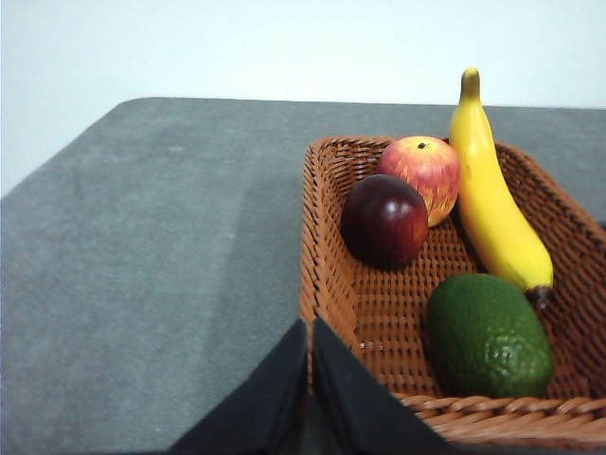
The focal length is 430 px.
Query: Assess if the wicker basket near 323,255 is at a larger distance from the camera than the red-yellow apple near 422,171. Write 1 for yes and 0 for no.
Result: 0
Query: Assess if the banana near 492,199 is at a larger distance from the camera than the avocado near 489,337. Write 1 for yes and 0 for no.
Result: 1
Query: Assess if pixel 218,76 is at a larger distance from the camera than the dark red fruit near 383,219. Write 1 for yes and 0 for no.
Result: 1
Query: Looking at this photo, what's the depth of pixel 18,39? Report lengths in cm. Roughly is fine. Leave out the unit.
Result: 63
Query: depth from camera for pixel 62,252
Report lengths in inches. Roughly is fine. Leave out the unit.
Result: 13
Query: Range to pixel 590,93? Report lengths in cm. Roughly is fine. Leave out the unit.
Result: 70
